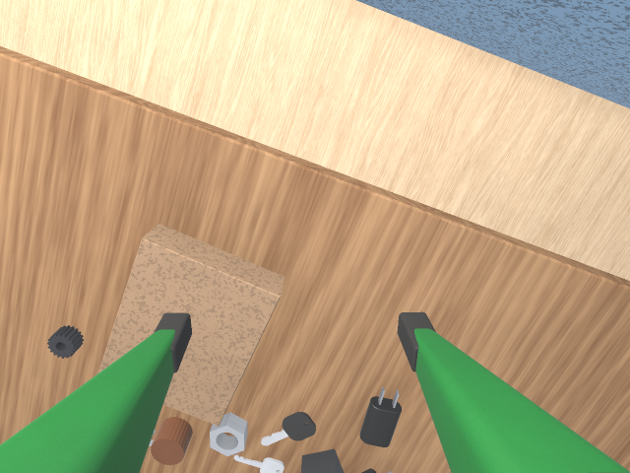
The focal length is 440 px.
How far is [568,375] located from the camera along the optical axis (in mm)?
385

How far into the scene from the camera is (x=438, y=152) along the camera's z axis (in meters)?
0.956

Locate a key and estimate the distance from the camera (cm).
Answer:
(292, 429), 41.0 cm

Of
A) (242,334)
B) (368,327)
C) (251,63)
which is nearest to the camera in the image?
(242,334)

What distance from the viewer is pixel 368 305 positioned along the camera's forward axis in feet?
1.205

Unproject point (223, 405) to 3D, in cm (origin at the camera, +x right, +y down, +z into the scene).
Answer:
(-7.7, 14.2, 36.2)

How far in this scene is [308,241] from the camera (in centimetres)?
34.9

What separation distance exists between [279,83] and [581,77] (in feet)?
1.840

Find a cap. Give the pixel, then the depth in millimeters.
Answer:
(171, 440), 389 millimeters

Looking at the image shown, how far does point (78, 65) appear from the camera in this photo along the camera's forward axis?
0.911 metres

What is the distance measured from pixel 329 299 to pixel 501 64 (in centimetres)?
75.3

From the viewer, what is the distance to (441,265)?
353 mm

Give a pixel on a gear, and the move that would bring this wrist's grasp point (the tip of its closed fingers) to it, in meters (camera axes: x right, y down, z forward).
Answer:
[65, 341], offset (-0.210, 0.060, 0.212)

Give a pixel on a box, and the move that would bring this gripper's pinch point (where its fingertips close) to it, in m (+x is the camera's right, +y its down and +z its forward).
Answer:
[215,306], offset (-0.069, 0.022, 0.172)

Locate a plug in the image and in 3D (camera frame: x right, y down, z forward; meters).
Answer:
[380,420], at (0.057, 0.161, 0.386)

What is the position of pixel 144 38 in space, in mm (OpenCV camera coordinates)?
(-356, -410, 891)

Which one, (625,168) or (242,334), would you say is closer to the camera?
(242,334)

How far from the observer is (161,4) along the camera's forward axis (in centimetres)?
86.8

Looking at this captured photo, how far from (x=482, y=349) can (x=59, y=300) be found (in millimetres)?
370

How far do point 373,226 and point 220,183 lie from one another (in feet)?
0.404

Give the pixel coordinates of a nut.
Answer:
(226, 440)

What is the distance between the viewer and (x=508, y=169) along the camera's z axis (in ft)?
3.169

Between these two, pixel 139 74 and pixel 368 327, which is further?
pixel 139 74
